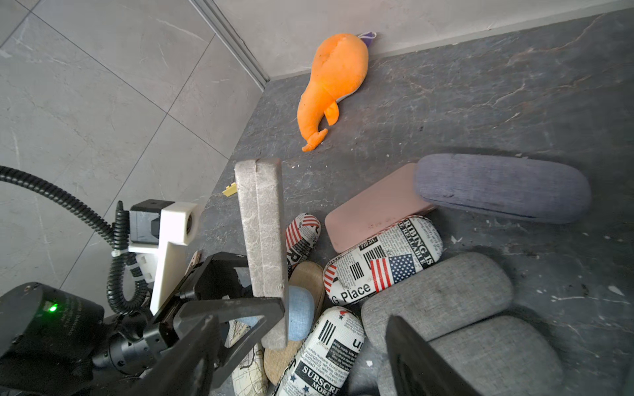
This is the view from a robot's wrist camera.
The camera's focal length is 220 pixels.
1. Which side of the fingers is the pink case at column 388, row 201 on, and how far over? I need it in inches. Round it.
5 inches to the right.
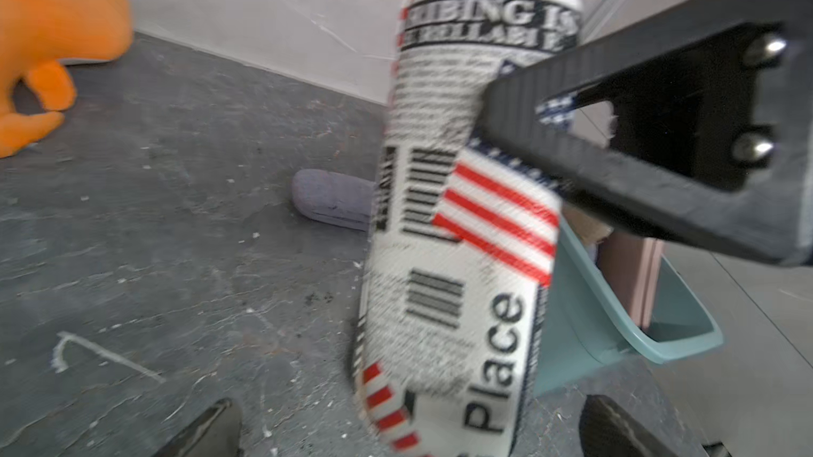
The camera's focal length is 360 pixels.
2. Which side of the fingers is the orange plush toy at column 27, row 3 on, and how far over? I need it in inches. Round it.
13 inches to the left.
